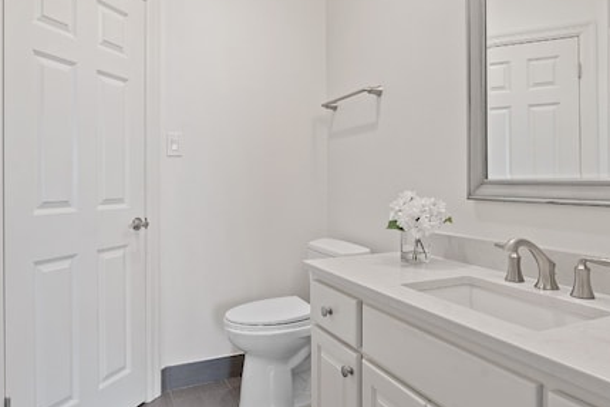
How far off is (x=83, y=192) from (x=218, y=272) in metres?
0.87

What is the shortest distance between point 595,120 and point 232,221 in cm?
175

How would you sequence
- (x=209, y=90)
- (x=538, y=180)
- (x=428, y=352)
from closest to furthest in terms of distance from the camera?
1. (x=428, y=352)
2. (x=538, y=180)
3. (x=209, y=90)

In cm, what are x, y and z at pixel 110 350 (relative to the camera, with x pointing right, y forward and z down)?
(-87, 194, 65)

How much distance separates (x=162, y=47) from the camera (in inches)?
86.4

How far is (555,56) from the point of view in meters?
1.30

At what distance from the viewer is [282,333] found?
6.42ft

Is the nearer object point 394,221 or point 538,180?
point 538,180

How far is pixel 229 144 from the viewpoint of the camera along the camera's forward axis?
7.85ft

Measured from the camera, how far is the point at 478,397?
2.98ft

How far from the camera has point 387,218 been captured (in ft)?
6.82

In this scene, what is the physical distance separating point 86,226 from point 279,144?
1.14 meters

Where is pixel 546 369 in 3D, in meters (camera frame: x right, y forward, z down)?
(0.41, 0.76, 0.28)

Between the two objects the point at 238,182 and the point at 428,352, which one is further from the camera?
the point at 238,182

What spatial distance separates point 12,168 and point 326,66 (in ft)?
5.80

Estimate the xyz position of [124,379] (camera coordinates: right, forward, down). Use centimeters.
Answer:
(-83, 201, 81)

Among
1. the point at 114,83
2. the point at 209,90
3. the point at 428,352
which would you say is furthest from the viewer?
the point at 209,90

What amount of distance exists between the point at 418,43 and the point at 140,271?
165 centimetres

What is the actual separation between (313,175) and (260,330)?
1025 millimetres

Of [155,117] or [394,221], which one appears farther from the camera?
[155,117]

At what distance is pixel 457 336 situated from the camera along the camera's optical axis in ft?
3.16

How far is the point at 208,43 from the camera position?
7.62 ft

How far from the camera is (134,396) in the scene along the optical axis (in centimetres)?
207
